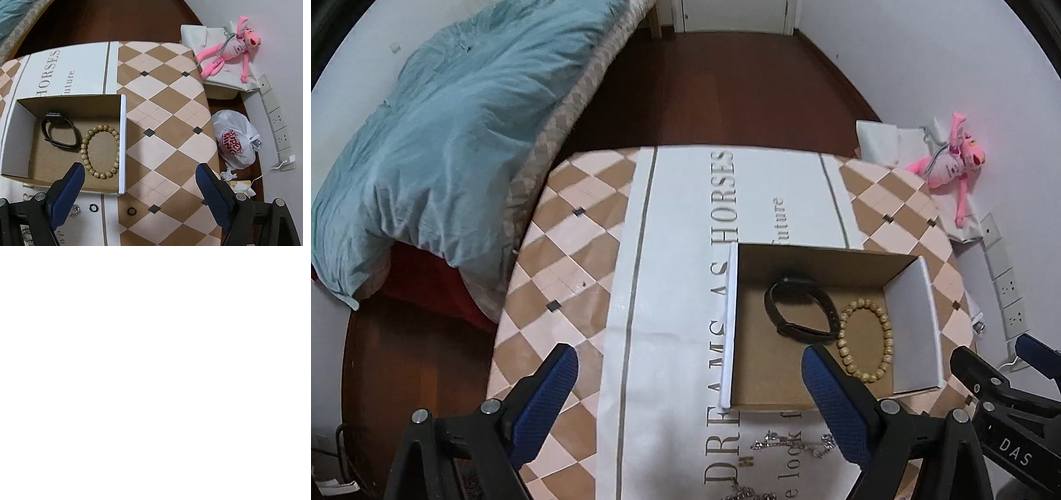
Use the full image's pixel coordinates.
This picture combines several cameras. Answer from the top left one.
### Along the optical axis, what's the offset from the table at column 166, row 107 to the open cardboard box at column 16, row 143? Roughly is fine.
-100 millimetres

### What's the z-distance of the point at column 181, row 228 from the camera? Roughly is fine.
194 millimetres

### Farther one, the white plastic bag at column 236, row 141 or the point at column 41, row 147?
the white plastic bag at column 236, row 141

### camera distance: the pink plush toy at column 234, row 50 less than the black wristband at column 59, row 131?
no

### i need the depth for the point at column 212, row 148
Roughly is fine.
247 millimetres

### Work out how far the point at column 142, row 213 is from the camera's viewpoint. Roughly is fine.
198 millimetres

